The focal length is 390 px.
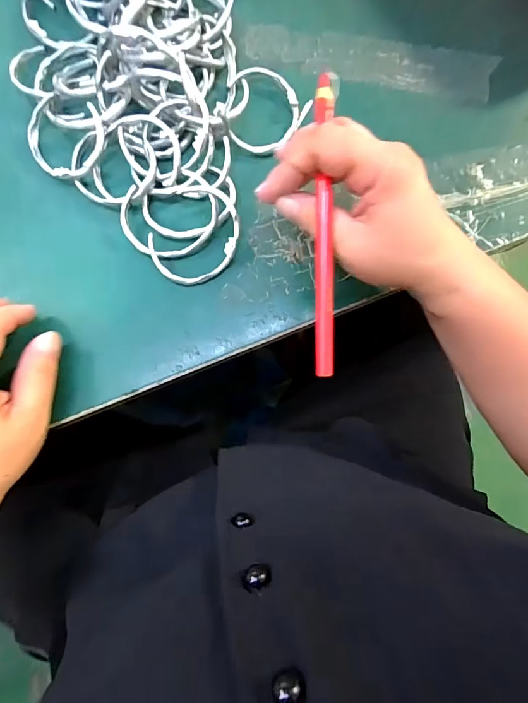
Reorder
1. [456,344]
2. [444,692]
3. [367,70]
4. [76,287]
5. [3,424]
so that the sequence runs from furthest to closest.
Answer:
[367,70]
[76,287]
[456,344]
[3,424]
[444,692]

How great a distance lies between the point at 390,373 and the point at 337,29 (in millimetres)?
327

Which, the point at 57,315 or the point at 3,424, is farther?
the point at 57,315

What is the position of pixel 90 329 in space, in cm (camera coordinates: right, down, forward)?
(-12.1, -1.5, 27.0)

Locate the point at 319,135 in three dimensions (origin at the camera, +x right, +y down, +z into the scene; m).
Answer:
(0.028, -0.108, 0.194)

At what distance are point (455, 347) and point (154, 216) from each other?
0.749 ft

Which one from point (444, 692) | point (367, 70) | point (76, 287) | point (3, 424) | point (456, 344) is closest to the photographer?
point (444, 692)

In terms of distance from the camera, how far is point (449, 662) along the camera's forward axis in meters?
0.152

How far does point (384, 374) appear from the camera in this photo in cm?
44.8

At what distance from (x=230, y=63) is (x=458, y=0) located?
199mm

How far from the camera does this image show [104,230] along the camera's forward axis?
0.280 metres

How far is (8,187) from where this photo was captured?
28.9 centimetres

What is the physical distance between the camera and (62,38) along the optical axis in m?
0.301

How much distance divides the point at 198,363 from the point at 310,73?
24.5cm

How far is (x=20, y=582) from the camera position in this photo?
1.154 ft

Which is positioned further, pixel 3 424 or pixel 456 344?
pixel 456 344

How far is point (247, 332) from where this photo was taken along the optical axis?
0.896 ft

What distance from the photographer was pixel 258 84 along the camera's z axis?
0.303 m

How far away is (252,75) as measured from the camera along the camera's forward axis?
0.300 meters

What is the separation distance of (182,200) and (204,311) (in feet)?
0.287

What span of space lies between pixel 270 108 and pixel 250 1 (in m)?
0.099

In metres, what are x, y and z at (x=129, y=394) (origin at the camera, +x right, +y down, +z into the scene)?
(-0.092, 0.030, 0.265)
